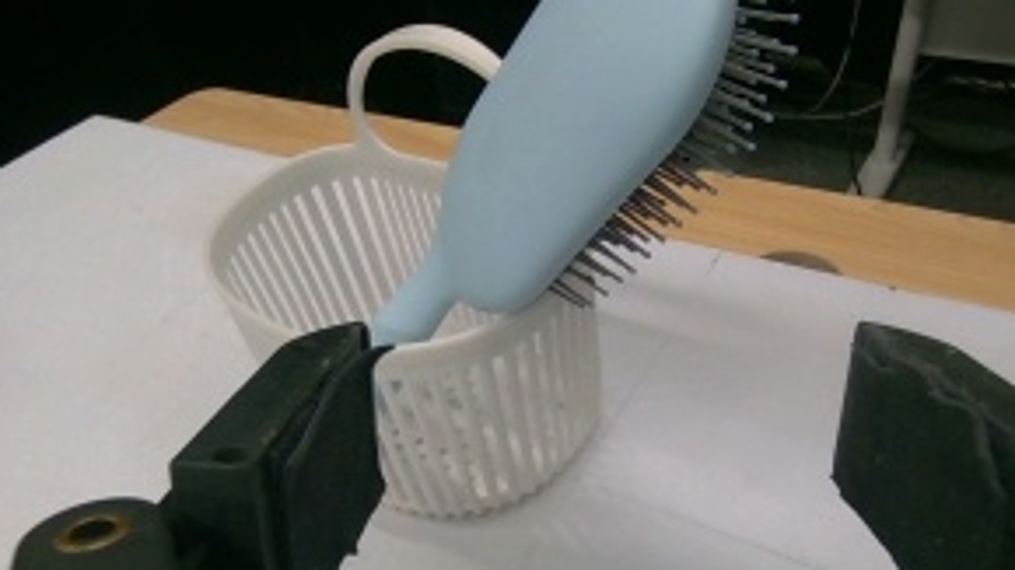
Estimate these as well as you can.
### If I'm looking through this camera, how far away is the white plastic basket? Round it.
23 cm.

